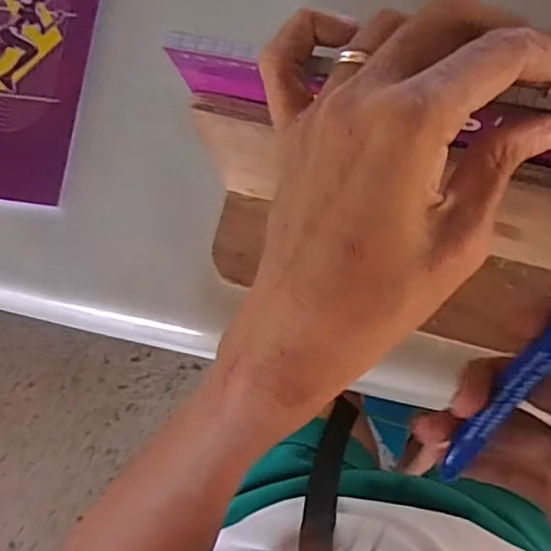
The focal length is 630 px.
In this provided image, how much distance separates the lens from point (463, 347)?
35.2cm

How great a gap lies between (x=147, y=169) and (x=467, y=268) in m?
0.240

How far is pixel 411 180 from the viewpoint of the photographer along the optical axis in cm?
18.9

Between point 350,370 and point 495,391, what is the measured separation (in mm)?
80

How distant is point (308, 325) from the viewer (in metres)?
0.199

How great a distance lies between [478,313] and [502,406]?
0.109 meters

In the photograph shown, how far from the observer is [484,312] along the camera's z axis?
0.353 metres

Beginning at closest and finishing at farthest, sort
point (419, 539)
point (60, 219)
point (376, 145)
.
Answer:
point (376, 145)
point (60, 219)
point (419, 539)

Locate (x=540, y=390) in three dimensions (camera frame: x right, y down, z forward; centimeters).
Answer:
(11.3, 4.9, 26.8)

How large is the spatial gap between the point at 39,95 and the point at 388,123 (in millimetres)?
280

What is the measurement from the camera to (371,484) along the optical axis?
0.498 metres

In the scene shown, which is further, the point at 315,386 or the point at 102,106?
the point at 102,106

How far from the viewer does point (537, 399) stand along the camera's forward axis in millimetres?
268

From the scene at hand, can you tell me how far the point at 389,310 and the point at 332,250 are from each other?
2.6 centimetres

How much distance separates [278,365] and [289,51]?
105 mm

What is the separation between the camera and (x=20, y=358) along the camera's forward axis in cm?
114.3

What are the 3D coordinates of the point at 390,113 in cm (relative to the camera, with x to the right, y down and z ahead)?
(3.3, -4.6, 18.4)

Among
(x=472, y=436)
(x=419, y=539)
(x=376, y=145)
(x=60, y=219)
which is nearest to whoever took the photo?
(x=376, y=145)

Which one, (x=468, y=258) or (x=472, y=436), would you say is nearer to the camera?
(x=468, y=258)

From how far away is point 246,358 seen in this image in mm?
211

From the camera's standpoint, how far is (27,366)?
1.140 metres

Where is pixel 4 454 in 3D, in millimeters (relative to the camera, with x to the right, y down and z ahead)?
(-488, 325, 1127)
